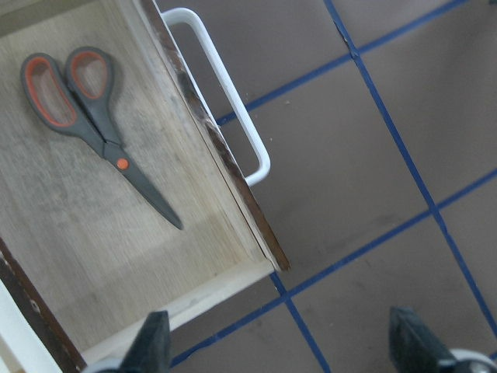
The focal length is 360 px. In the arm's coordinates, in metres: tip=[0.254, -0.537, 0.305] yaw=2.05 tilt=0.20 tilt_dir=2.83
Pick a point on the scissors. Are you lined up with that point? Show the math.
Scissors: at (80, 116)
Going straight down, the gripper lands at: (237, 256)
Offset right in the picture ~ -0.137 m
Offset up in the picture ~ 0.130 m
Picture right, in the arm's axes = (cos(yaw), sin(yaw)) = (cos(2.05), sin(2.05)) = (-0.461, 0.887)
Picture up, in the arm's axes = (-sin(yaw), cos(yaw)) = (-0.887, -0.461)
Move = offset right * picture right + offset up * picture up = -0.137 * (-0.461, 0.887) + 0.130 * (-0.887, -0.461) = (-0.052, -0.181) m
Goal = tip + move = (0.254, -0.537) + (-0.052, -0.181) = (0.202, -0.718) m
Distance to move = sqrt((-0.052)**2 + (-0.181)**2) = 0.188 m
Lined up (within 0.02 m)? 0.188 >= 0.02, so no
